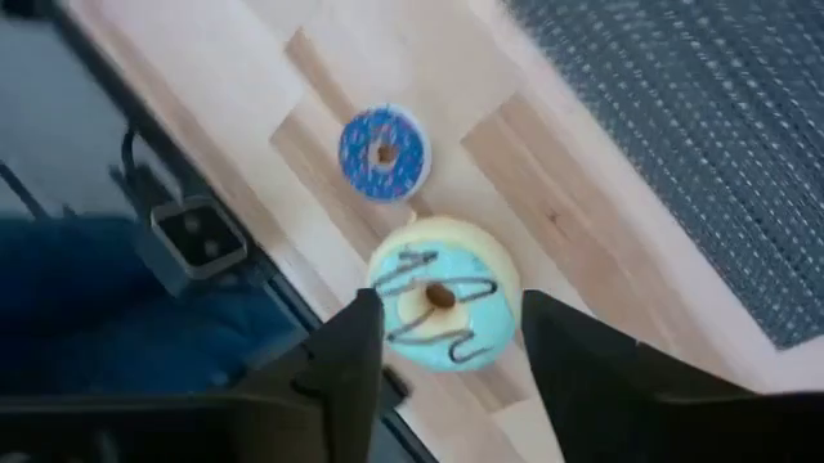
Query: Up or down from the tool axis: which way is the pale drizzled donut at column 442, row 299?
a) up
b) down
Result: b
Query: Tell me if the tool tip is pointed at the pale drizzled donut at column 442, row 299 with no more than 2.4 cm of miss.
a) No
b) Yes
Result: a
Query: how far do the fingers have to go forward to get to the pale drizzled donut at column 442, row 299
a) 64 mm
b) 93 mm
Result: b
